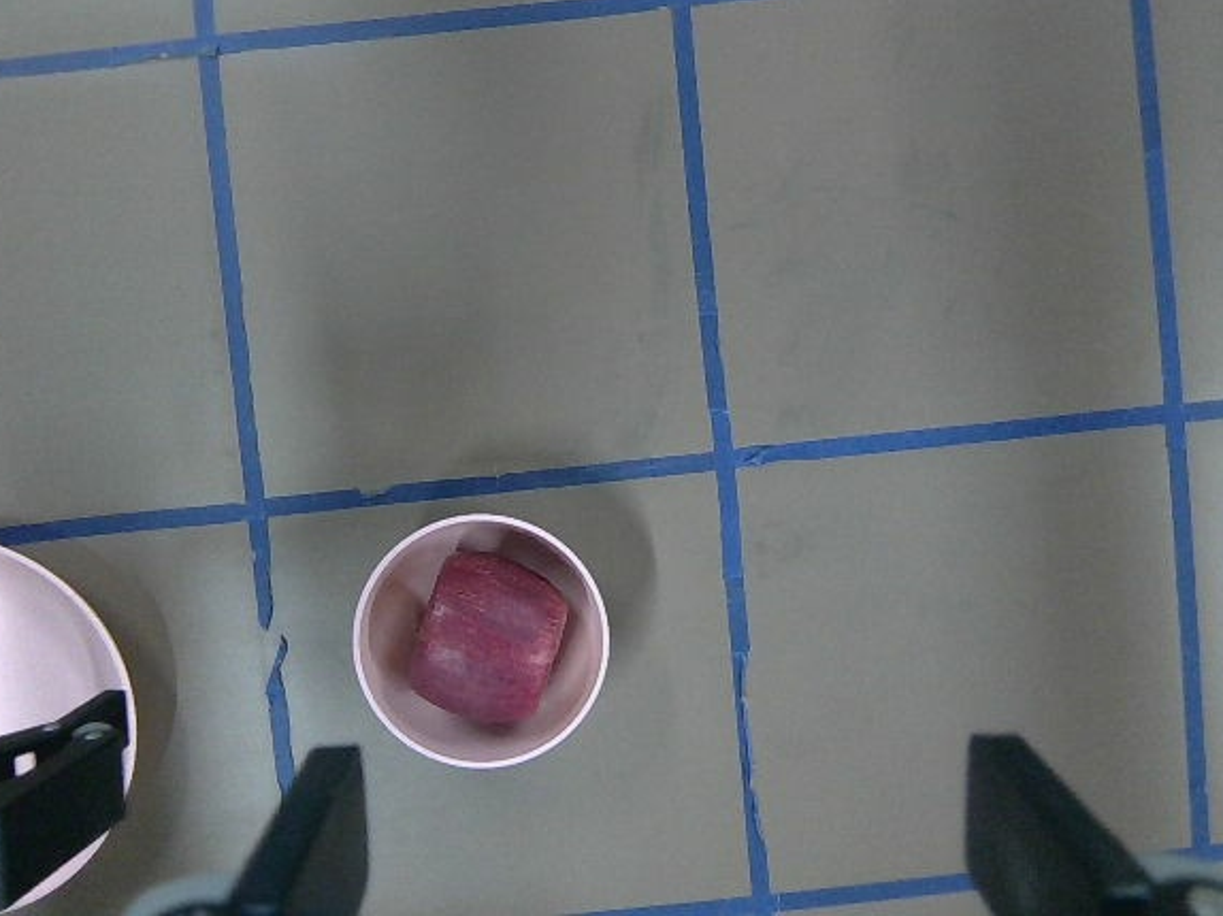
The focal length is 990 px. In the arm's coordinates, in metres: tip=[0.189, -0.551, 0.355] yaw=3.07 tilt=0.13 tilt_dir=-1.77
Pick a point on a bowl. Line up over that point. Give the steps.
Bowl: at (399, 586)
Going straight down, the gripper lands at: (606, 533)
Offset right in the picture ≈ -0.105 m
Offset up in the picture ≈ -0.022 m
Picture right, in the arm's axes = (cos(yaw), sin(yaw)) = (cos(3.07), sin(3.07)) = (-0.997, 0.072)
Picture up, in the arm's axes = (-sin(yaw), cos(yaw)) = (-0.072, -0.997)
Move = offset right × picture right + offset up × picture up = -0.105 × (-0.997, 0.072) + (-0.022) × (-0.072, -0.997) = (0.106, 0.014) m
Target = tip + move = (0.189, -0.551) + (0.106, 0.014) = (0.295, -0.537) m
Length of the move = √(0.106² + 0.014²) = 0.107 m
Already lined up (within 0.02 m)? 0.107 ≥ 0.02, so no
